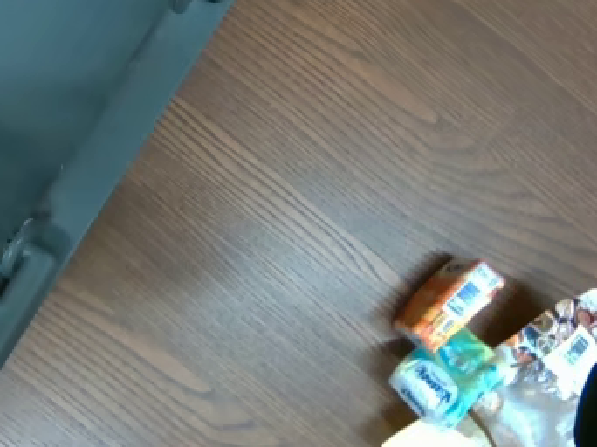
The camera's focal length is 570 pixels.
The longest measurement of the green packet seen at (440, 379) is around 7.1 cm.
The green packet seen at (440, 379) has a width of 5.0 cm.
The camera sees the green packet seen at (440, 379) at a depth of 41.9 cm.
